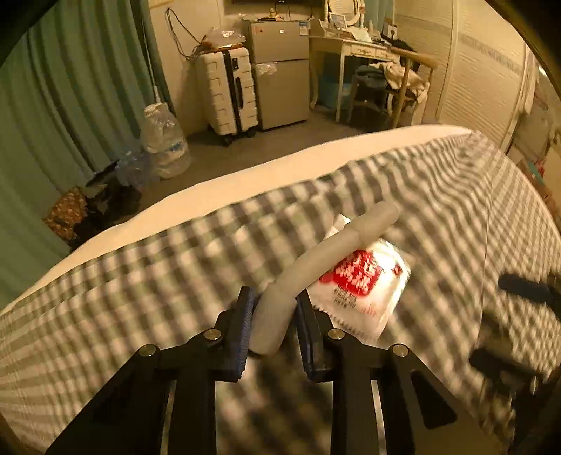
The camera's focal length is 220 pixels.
Quick one: depth of the surface at (x=240, y=382)? Tell me briefly.
94 millimeters from the camera.

Compute the depth of the surface at (x=234, y=355) in camera coordinates. Tell me briefly.
That's 68 millimeters.

What margin of depth does the surface at (x=266, y=79) have over the surface at (x=399, y=309)? Tell me briefly.
That's about 910 millimeters.

Which is farther out, the surface at (x=236, y=247) or the surface at (x=154, y=100)? Tell me briefly.
The surface at (x=154, y=100) is further.

Depth estimate for the surface at (x=435, y=108), please. Tell me briefly.
It's about 1237 millimeters away.

